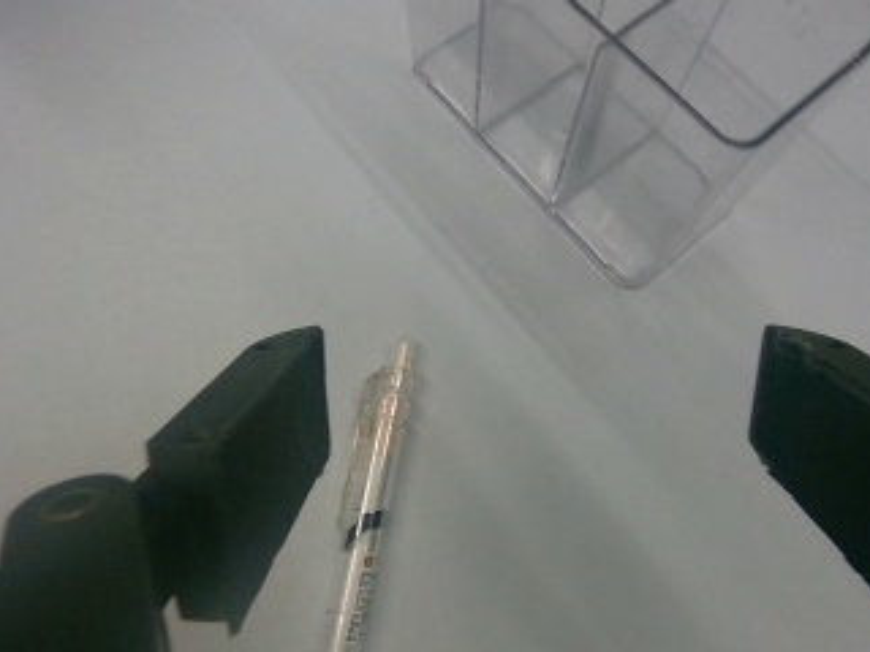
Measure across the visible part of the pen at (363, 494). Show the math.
True size ≈ 1.4 cm
Edges: (343, 491), (389, 499)
Size in pixels = √((389 - 343)² + (499 - 491)²) = 47 px
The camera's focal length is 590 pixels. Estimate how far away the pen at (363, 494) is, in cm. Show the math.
Depth = focal length · true size / size in pixels = 590 · 1.4 / 47 = 17.6 cm
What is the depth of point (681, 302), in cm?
20.8
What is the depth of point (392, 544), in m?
0.179
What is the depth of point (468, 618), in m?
0.174
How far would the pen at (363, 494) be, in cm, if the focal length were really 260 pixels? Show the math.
Depth = focal length · true size / size in pixels = 260 · 1.4 / 47 = 7.7 cm
